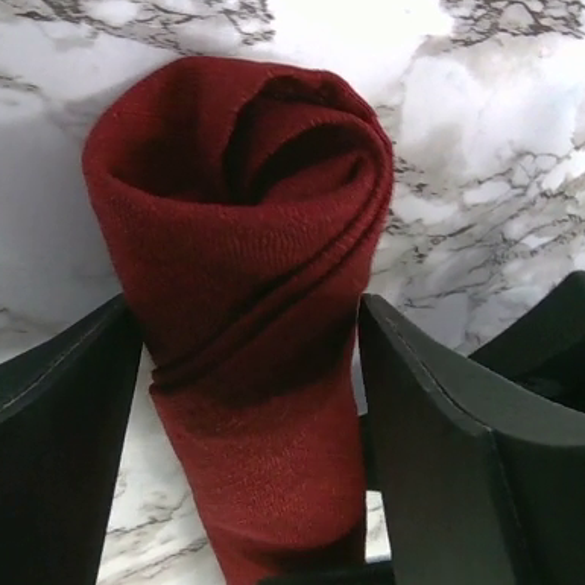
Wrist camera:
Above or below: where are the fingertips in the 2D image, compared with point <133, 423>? above
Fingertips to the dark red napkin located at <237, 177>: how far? 3.5 centimetres
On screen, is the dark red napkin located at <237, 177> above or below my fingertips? above
